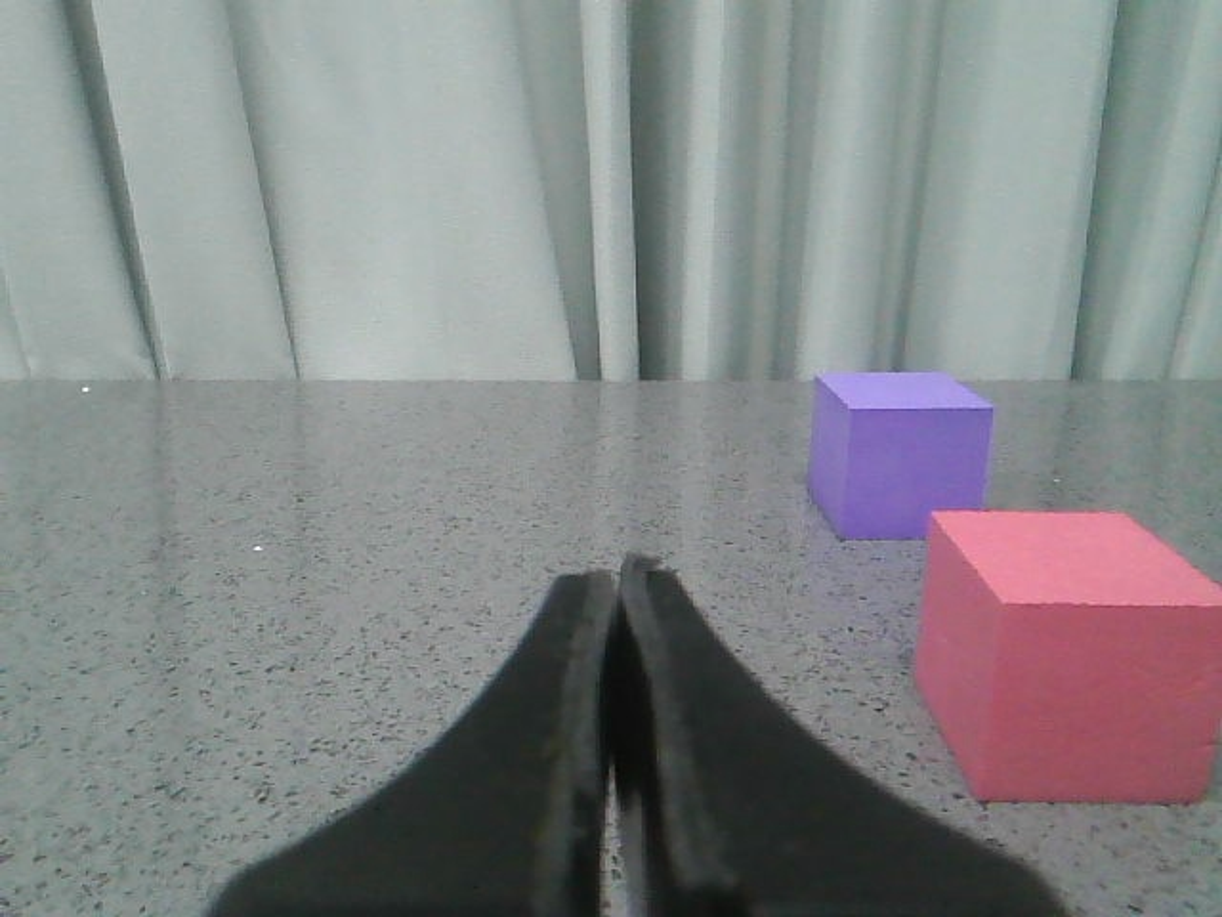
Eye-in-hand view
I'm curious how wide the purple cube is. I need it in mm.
81
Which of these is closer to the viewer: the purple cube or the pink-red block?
pink-red block
